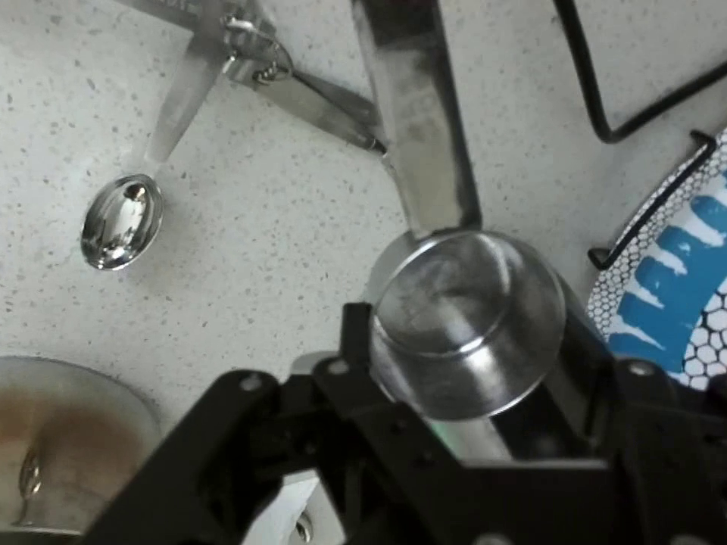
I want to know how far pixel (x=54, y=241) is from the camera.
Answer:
255 millimetres, roughly.
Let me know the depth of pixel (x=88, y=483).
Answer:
It's roughly 242 millimetres from the lens.
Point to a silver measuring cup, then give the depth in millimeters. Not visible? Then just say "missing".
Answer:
(x=460, y=303), 175 millimetres
